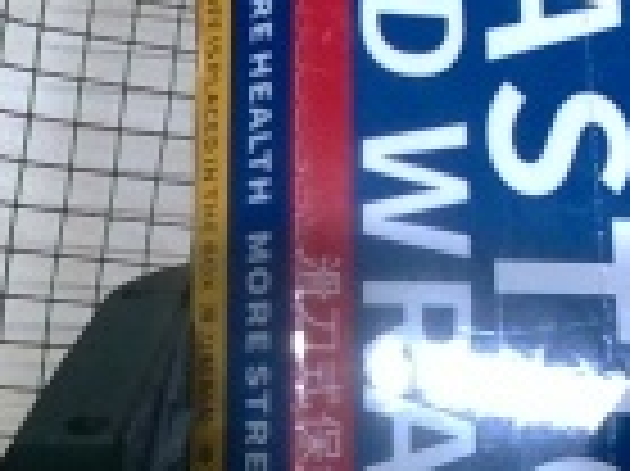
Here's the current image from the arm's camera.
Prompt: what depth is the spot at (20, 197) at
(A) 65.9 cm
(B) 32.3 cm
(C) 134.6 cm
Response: B

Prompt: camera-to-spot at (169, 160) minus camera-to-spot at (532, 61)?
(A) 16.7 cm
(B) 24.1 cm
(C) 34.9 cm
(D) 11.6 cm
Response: B

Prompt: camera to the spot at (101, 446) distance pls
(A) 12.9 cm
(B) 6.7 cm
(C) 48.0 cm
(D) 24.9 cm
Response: B

